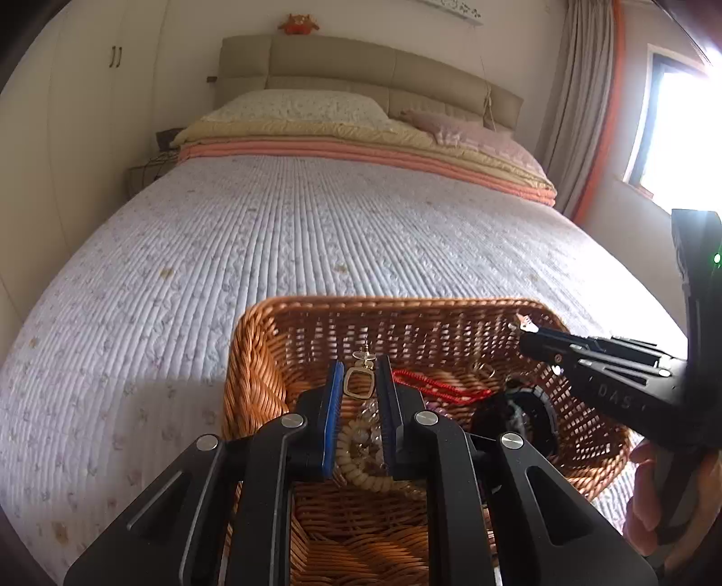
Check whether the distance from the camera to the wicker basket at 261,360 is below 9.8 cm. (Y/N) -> N
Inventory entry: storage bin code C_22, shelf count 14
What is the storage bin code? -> C_22
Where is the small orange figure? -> The small orange figure is on top of the headboard.
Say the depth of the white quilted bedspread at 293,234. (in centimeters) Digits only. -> 39.4
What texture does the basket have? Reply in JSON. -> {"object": "basket", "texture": "woven"}
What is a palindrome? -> A palindrome is a word or phrase that reads the same forwards and backwards.
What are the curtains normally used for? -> Covering a window
